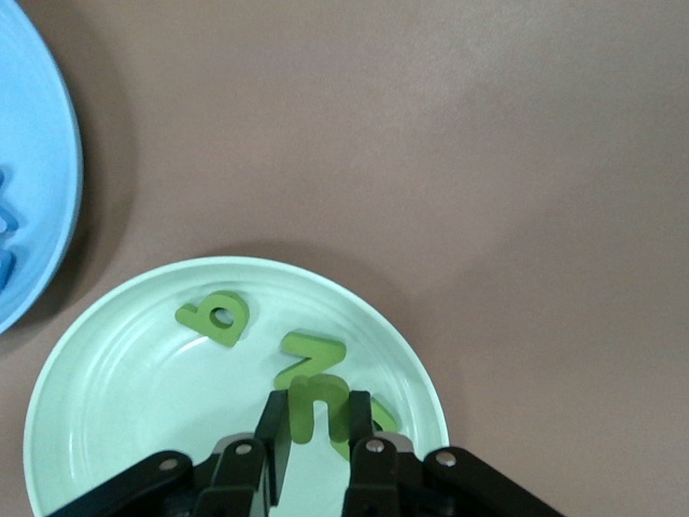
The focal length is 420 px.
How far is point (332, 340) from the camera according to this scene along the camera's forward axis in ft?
0.69

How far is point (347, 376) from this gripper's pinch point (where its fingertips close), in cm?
5.2

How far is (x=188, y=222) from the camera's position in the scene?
0.21m

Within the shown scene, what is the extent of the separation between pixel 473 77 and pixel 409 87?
31mm

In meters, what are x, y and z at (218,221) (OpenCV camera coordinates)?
(-0.065, -0.020, 0.210)

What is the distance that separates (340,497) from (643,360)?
17.4 centimetres

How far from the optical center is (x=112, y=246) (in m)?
0.21

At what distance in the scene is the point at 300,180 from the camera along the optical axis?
207mm

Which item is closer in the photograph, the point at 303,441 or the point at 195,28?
the point at 303,441

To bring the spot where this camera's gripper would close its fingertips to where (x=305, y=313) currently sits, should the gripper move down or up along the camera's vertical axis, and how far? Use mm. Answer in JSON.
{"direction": "up", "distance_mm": 33}

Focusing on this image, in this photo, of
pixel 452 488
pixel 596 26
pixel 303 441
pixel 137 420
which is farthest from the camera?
pixel 137 420

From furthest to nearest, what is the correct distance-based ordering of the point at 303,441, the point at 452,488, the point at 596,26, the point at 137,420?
the point at 137,420 > the point at 596,26 > the point at 303,441 > the point at 452,488

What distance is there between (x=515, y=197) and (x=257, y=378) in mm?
159

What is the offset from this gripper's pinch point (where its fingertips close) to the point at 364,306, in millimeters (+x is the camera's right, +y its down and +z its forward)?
(19, -39, 21)

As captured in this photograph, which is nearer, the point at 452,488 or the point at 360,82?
the point at 452,488

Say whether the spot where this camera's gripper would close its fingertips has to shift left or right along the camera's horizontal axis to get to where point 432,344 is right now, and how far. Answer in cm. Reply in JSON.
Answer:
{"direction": "right", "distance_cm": 5.5}

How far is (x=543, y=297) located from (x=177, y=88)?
0.21m

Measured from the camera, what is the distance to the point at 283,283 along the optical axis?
0.652 feet

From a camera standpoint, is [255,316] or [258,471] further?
[255,316]

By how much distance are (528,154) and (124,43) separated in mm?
205

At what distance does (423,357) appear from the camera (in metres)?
0.21

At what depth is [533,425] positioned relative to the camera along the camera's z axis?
21.8 centimetres

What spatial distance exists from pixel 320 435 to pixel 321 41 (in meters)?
0.20

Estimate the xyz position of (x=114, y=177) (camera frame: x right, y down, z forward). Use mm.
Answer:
(-117, -42, 208)

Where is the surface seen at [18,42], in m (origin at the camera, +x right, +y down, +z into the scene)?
(-0.148, -0.098, 0.187)

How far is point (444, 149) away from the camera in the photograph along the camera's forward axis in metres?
0.20

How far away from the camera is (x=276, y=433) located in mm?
128
